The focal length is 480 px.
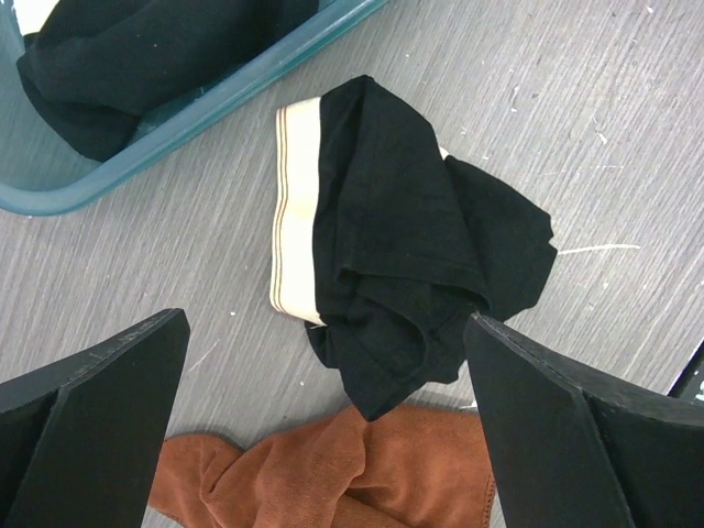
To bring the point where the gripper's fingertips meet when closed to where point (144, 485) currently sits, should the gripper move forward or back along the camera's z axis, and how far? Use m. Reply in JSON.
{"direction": "back", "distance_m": 0.034}

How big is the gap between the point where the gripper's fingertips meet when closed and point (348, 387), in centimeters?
13.5

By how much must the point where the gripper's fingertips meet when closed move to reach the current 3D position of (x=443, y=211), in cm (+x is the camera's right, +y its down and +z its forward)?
(6.3, -5.0, 13.4)

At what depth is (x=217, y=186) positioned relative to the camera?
34.5 centimetres

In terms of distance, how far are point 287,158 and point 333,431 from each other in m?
0.184

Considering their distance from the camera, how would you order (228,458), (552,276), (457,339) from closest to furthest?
(457,339) → (552,276) → (228,458)

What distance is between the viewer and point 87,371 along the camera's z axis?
3.56 inches

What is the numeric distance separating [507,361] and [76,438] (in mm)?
93

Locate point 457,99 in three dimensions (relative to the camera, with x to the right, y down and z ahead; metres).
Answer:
(0.069, -0.108, 0.316)

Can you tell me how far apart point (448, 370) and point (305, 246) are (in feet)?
0.379

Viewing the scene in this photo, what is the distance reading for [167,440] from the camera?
0.364 meters

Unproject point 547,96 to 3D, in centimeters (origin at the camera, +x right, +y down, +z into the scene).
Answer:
(12.4, -10.7, 30.8)

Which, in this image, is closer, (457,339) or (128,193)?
(457,339)

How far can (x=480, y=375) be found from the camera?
0.135 meters

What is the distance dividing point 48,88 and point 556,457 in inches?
13.08

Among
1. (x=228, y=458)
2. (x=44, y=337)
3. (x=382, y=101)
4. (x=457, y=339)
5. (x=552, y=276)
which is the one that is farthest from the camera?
(x=44, y=337)

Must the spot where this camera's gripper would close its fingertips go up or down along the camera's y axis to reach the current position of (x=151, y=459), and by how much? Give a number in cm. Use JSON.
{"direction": "down", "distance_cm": 3.1}

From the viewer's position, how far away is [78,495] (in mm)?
84

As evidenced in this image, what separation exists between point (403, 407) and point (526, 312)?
104 mm

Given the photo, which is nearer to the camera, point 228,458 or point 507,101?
point 507,101

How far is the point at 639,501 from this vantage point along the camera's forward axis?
0.223 feet

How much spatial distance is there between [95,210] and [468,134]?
0.284m

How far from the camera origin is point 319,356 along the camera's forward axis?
1.036 feet

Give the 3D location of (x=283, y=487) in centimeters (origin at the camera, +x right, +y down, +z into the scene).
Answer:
(-4.5, 14.5, 30.3)

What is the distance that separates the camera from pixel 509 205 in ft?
0.952

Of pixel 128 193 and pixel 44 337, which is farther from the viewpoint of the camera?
pixel 44 337

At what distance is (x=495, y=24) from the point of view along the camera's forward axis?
0.308m
